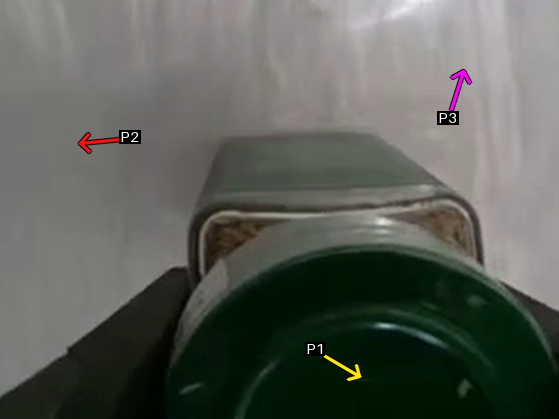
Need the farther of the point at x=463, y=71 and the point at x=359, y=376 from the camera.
the point at x=463, y=71
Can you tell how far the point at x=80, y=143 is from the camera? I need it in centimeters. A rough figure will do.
roughly 17 centimeters
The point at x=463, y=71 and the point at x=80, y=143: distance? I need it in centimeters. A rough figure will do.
roughly 10 centimeters
